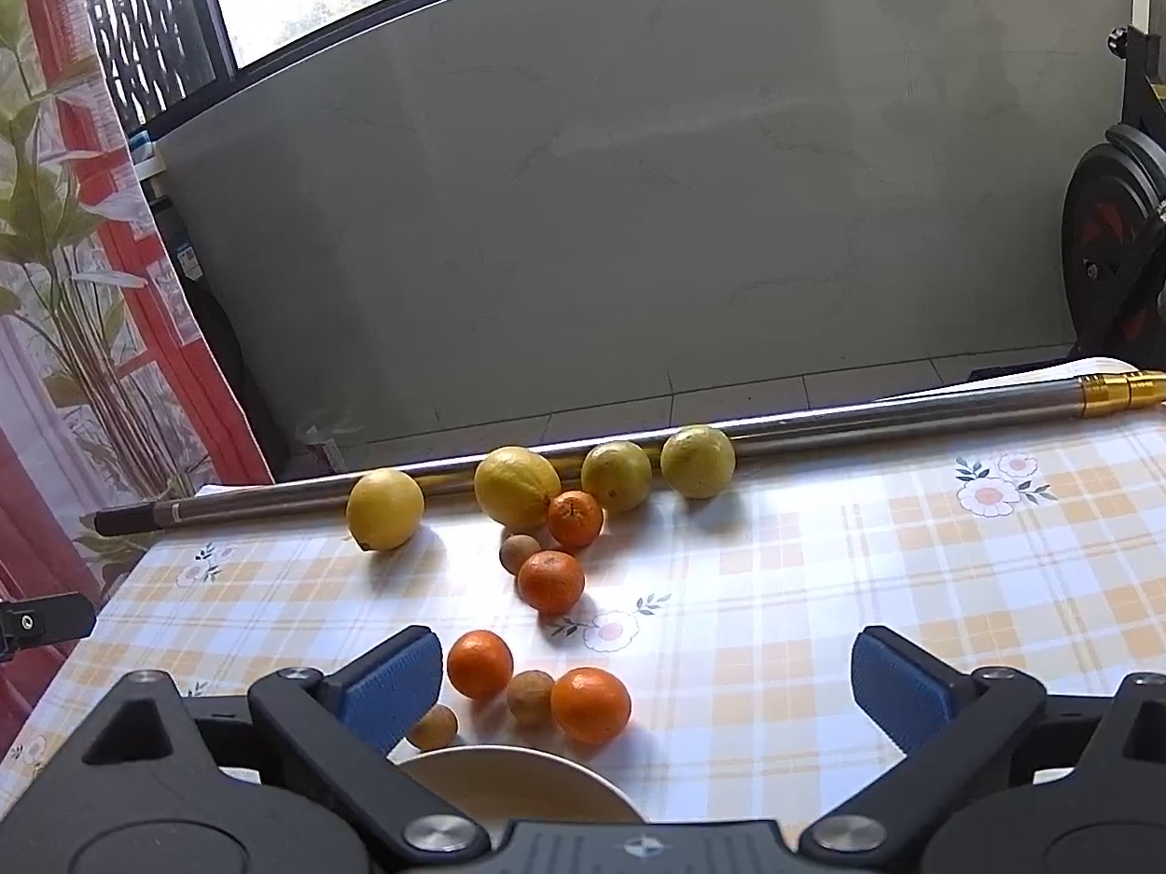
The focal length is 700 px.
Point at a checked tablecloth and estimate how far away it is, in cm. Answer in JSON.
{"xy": [928, 556], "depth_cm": 36.1}
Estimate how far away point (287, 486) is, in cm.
55.5
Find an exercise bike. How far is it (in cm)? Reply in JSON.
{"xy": [1133, 201], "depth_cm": 85.2}
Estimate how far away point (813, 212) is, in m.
1.308
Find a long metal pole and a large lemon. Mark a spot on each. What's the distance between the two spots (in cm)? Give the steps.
Long metal pole: at (835, 416), depth: about 45.9 cm
Large lemon: at (385, 509), depth: about 46.4 cm
Difference in the image plane: about 31.6 cm
Depth difference = 46.4 - 45.9 = 0.5 cm
Distance = sqrt(difference in the image plane^2 + depth difference^2) = sqrt(31.6^2 + 0.5^2) = 31.6 cm
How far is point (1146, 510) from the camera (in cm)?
33.5
